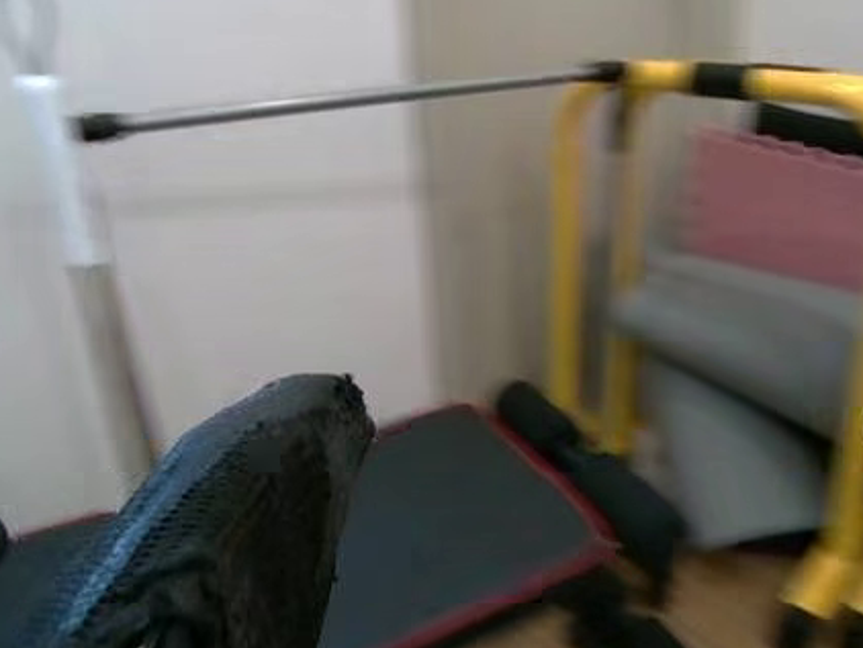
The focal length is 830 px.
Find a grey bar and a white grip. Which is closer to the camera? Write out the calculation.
Grey bar: pixel (444, 88), depth: about 91.2 cm
White grip: pixel (84, 246), depth: about 65.3 cm
Depths: 65.3 < 91.2
Closer: white grip
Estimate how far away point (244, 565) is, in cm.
6.9
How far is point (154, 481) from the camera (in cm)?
7.2
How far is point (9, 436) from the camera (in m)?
0.893
